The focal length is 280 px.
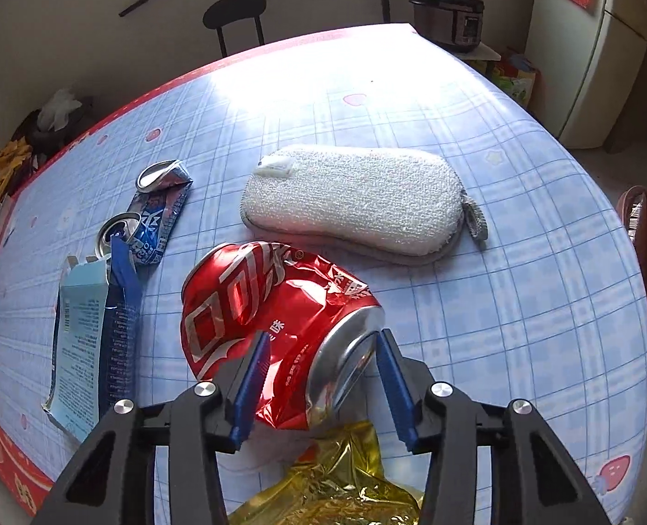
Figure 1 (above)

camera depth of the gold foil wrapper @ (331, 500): 4.4 inches.
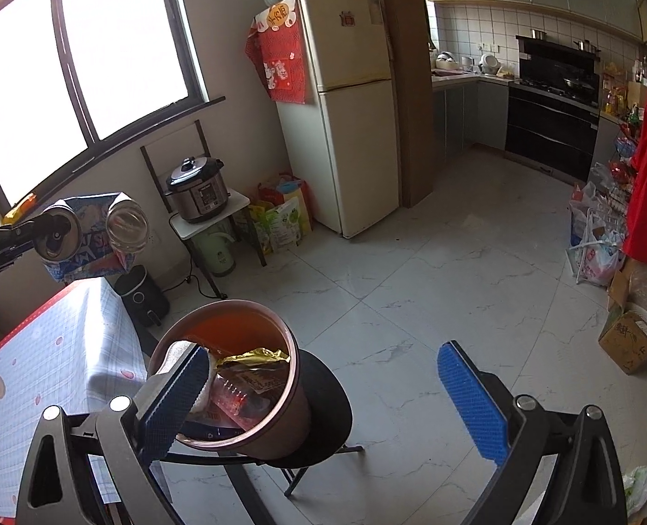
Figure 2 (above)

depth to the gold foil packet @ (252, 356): 16.3 inches.
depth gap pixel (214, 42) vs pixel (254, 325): 26.3 inches.
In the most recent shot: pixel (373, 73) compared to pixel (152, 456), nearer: Pixel (152, 456).
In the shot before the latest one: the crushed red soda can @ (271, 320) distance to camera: 4.9 inches.
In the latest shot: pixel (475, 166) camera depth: 86.2 inches.
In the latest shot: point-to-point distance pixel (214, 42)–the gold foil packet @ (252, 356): 64.2 inches.
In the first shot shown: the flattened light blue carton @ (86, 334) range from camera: 6.3 inches.
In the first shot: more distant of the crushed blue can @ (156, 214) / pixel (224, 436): The crushed blue can @ (156, 214).
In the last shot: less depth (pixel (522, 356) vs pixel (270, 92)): Pixel (522, 356).
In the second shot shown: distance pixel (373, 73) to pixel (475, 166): 59.0 inches.
